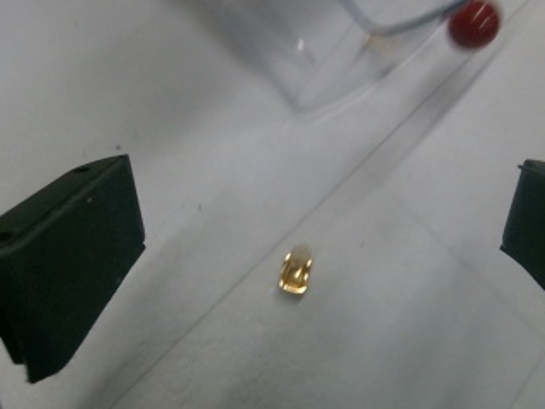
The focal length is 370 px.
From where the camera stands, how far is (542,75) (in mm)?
154

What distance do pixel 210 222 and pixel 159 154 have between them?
0.031 m

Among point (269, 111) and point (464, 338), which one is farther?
point (269, 111)

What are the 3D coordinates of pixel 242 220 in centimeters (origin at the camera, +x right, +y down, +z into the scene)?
(-1.0, 0.6, 12.9)

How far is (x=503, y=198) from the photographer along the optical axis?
0.446 feet

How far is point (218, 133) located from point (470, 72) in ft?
0.360

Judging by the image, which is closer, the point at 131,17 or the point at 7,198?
the point at 7,198

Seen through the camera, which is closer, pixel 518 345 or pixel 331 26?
pixel 518 345

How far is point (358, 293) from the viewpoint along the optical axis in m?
0.123

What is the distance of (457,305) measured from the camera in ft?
0.406

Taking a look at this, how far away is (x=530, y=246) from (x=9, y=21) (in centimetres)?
18.7

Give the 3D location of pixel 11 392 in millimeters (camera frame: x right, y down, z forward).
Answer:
(-74, 54, 110)

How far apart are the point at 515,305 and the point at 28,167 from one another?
175 mm

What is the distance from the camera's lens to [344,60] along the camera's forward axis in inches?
5.87

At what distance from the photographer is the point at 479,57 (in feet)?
0.507

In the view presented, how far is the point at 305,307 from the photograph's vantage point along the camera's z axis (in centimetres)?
12.1

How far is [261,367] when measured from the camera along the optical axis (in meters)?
0.115

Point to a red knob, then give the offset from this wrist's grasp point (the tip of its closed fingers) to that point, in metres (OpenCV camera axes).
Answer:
(474, 24), offset (0.055, -0.056, 0.012)

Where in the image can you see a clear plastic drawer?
(338,58)
